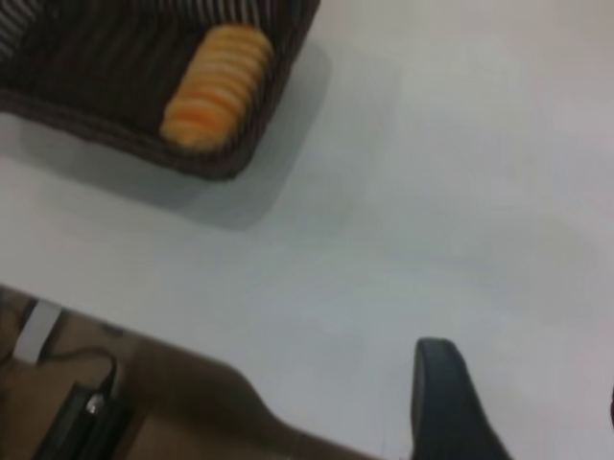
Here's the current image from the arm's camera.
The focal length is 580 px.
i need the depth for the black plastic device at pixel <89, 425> About 123.6 cm from the camera.
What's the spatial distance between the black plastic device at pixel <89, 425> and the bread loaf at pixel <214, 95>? About 102.3 cm, straight-line.
